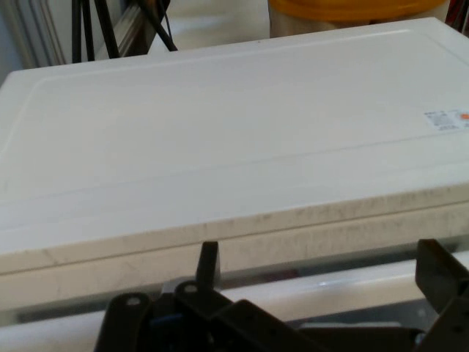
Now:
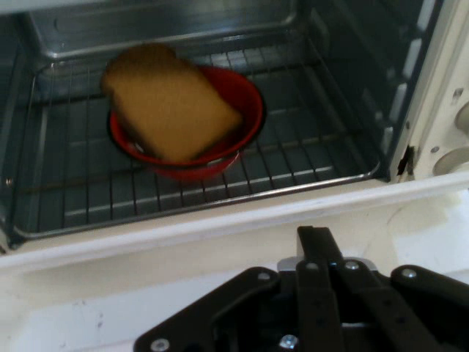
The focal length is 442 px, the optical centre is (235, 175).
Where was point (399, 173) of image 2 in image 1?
out of view
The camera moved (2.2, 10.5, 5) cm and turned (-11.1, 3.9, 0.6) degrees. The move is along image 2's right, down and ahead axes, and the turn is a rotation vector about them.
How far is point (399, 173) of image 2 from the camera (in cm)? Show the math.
Same point in image 1: out of view, so can't triangulate
Depth by eye: about 40.1 cm
